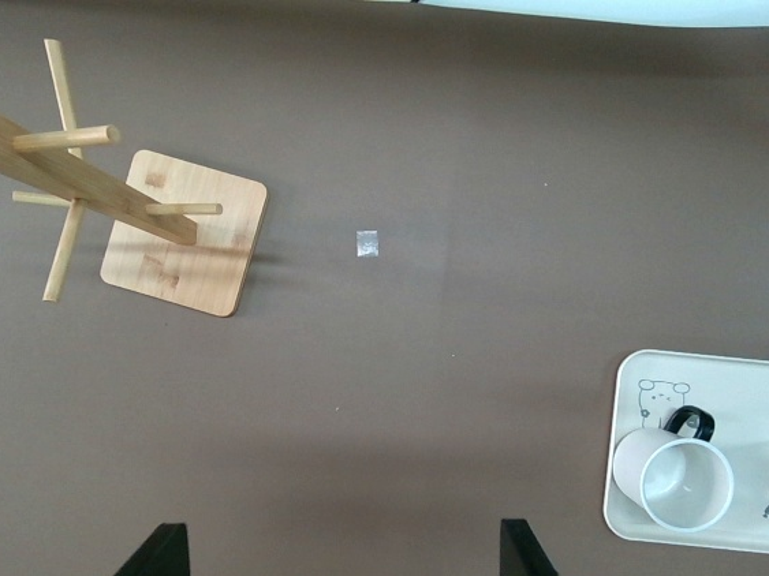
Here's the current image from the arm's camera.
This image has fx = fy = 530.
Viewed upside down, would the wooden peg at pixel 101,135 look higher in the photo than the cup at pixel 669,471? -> No
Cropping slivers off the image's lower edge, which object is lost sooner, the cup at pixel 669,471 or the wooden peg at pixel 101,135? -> The cup
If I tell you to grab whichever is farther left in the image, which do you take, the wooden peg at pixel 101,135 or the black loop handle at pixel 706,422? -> The wooden peg
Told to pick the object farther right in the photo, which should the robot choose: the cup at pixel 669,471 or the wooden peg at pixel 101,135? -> The cup
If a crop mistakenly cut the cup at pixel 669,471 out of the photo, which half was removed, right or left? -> Right
